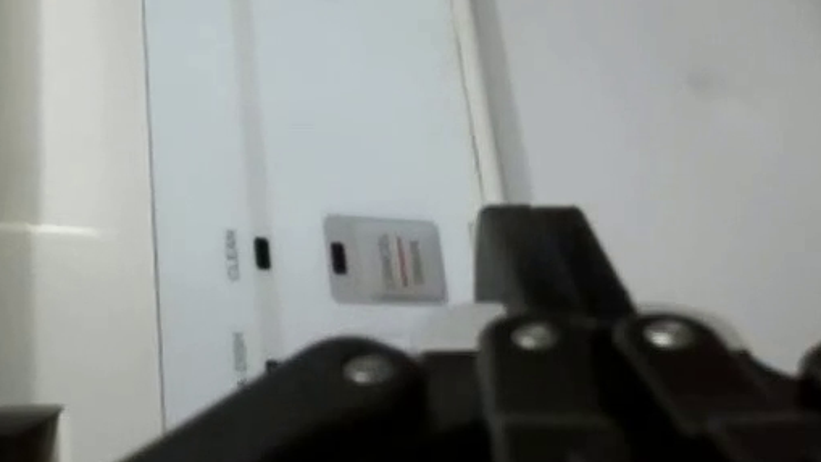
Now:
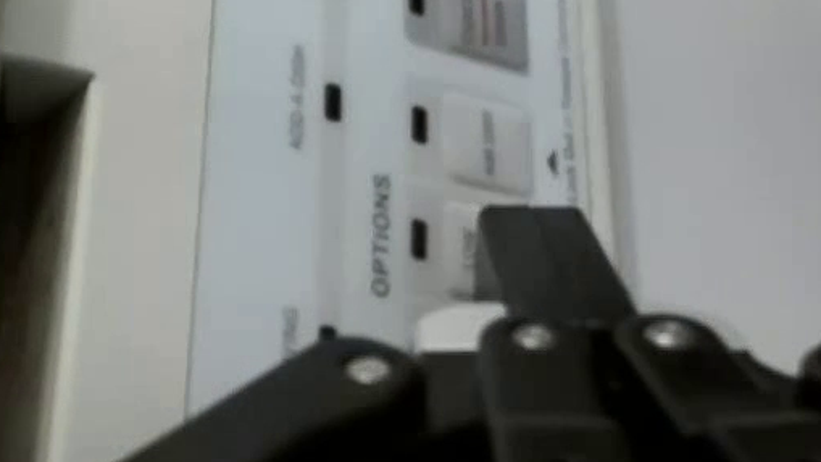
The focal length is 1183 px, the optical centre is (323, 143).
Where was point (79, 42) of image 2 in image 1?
[46, 378]
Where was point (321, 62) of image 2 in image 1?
[259, 342]
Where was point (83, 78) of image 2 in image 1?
[53, 411]
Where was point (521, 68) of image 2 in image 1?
[441, 298]
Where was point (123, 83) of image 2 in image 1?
[87, 408]
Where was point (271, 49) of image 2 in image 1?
[213, 342]
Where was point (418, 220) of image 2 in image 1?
out of view
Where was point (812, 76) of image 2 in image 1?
[728, 198]
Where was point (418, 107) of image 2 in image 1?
hidden
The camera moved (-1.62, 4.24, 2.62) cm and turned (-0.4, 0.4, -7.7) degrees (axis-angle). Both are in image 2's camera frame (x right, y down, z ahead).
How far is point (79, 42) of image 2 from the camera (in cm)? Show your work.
Match in image 1: (46, 378)
Lens distortion: small
With the camera's turn undone = (46, 378) rotated by (0.4, -0.4, 7.7) degrees = (9, 330)
Shift in y = 330 − 42 = 288 px
Pixels from centre = 330 − 143 = 187 px
Depth = (focal length × move down − pixels from centre × move ahead) / shift = (1183 × 4.24 − 187 × 2.62) / 288 = (5015.92 − 489.94) / 288 = 4525.98 / 288 = 15.7 cm
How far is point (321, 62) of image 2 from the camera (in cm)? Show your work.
Match in image 1: (259, 342)
Lens distortion: small
With the camera's turn undone = (259, 342) rotated by (0.4, -0.4, 7.7) degrees = (225, 323)
Shift in y = 323 − 62 = 261 px
Pixels from centre = 323 − 143 = 180 px
Depth = (focal length × move down − pixels from centre × move ahead) / shift = (1183 × 4.24 − 180 × 2.62) / 261 = (5015.92 − 471.6) / 261 = 4544.32 / 261 = 17.4 cm
